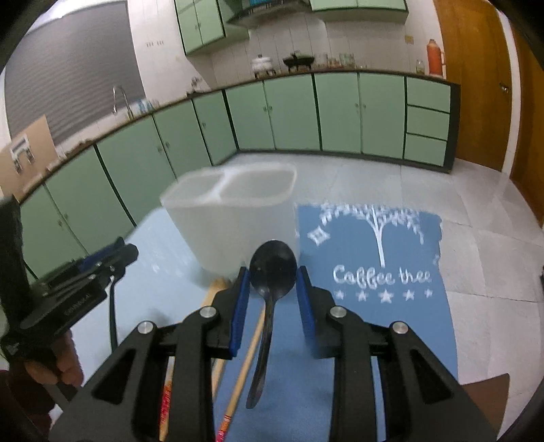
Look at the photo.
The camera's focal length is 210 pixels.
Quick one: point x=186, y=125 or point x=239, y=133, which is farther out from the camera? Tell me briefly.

Point x=239, y=133.

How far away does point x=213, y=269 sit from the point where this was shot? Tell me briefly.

Roughly 27 cm.

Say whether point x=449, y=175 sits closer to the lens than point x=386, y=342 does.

no

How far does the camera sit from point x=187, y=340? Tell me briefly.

6 cm from the camera.

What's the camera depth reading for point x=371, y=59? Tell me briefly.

Around 135 cm.

